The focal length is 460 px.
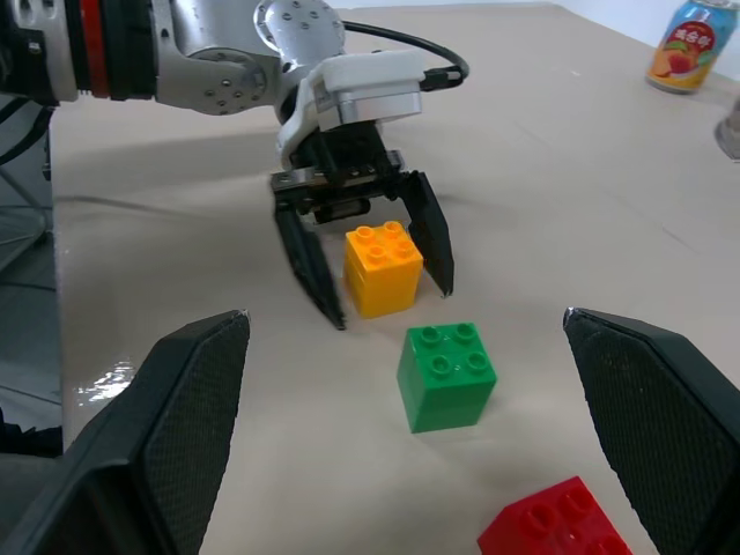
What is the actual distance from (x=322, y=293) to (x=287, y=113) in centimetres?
10.8

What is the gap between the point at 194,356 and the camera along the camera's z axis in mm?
73

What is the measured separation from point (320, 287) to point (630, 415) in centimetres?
17.0

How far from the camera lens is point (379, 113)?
0.667ft

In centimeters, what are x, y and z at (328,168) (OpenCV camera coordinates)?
(-1.8, -5.5, 23.6)

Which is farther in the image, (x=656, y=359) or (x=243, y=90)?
(x=243, y=90)

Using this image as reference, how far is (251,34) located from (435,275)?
0.531 feet

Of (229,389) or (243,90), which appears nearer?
(229,389)

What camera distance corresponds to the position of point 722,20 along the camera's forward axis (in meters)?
0.50

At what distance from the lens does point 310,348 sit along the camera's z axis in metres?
0.23

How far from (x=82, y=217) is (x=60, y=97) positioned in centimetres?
8.2

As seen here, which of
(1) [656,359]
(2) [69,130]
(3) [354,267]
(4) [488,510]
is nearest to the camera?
(1) [656,359]

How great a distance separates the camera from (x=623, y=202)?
349 mm

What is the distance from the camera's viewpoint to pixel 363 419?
0.20m

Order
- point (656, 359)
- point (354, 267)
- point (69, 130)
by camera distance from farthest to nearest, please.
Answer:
point (69, 130) > point (354, 267) > point (656, 359)

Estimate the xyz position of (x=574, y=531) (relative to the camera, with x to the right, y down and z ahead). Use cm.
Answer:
(6.4, 7.9, 14.0)

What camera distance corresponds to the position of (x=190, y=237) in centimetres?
28.1

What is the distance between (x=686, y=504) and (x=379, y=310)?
0.18m

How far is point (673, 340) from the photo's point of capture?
76 millimetres

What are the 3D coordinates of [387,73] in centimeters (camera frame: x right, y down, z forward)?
(1.0, -8.8, 20.0)

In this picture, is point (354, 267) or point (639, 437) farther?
point (354, 267)

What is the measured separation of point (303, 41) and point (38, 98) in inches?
5.38

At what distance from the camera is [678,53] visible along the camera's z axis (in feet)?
1.72
